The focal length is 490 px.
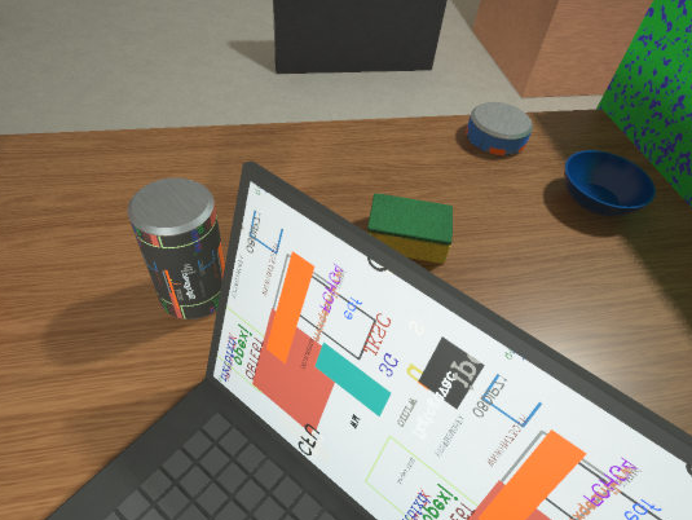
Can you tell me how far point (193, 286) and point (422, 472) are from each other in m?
0.24

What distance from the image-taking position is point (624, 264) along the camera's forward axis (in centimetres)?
55.3

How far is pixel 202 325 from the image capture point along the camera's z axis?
0.46m

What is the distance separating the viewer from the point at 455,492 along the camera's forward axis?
0.960 feet

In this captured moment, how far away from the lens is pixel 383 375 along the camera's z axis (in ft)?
0.97

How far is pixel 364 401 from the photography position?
31.3 cm

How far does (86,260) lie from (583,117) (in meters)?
0.71

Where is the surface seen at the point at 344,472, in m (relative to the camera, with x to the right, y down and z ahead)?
(-0.001, 0.151, 0.348)

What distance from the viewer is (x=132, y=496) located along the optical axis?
350 mm

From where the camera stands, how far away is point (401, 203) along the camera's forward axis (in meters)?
0.54

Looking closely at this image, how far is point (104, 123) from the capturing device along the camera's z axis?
170.6cm

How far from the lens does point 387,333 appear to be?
0.931ft

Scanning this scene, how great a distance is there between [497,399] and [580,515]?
0.07 meters

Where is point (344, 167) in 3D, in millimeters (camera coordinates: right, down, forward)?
(-1, -118, 628)

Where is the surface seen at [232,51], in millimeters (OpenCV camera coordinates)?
(-480, -883, 2096)
